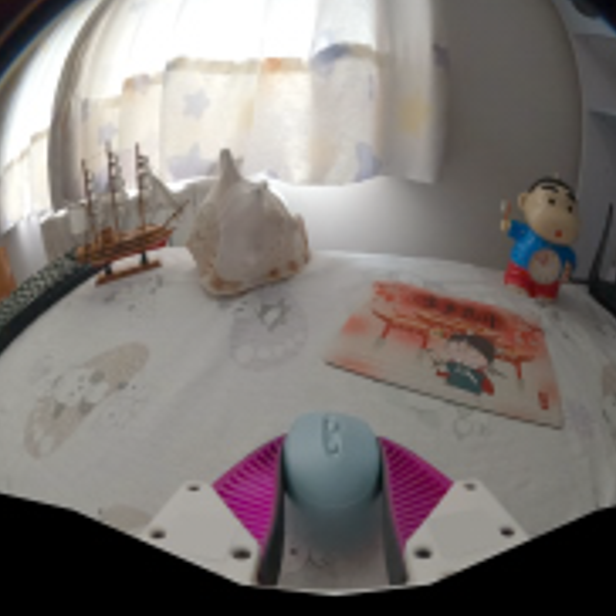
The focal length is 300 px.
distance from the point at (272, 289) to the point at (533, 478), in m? Roughly 0.37 meters.
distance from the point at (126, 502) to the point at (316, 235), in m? Roughly 0.70 meters.
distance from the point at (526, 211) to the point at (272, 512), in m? Roughly 0.53 meters.
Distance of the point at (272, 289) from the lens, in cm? It's roughly 40 centimeters from the lens.
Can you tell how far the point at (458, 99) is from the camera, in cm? Estimated at 50 centimeters.
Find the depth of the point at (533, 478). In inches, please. That's 6 inches.
